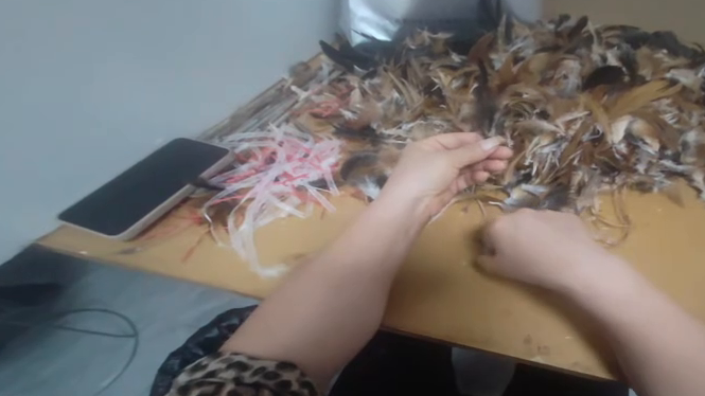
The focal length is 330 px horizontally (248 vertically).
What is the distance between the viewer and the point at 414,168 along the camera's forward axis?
0.916ft

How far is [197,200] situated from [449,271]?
0.279 meters

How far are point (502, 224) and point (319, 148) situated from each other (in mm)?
270

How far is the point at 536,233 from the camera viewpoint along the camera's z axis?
0.224m

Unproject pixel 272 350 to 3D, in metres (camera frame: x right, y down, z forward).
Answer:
(-0.054, 0.138, 0.235)

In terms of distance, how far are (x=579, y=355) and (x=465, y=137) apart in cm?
27.4

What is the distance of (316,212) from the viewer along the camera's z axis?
39.1 centimetres

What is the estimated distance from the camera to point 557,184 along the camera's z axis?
0.346 m

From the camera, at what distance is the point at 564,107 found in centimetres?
33.2

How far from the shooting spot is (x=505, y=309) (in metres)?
0.264

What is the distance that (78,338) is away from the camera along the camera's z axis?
105.1 cm

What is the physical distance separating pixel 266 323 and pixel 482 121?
27.2 centimetres

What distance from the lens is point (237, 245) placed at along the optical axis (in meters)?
0.374

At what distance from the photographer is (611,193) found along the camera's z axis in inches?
13.25

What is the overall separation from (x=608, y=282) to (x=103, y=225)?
475 mm

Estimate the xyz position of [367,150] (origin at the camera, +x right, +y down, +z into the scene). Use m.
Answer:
(0.021, -0.072, 0.421)

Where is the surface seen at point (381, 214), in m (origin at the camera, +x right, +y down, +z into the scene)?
(0.024, 0.017, 0.273)

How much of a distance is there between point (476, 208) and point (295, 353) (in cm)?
24.8
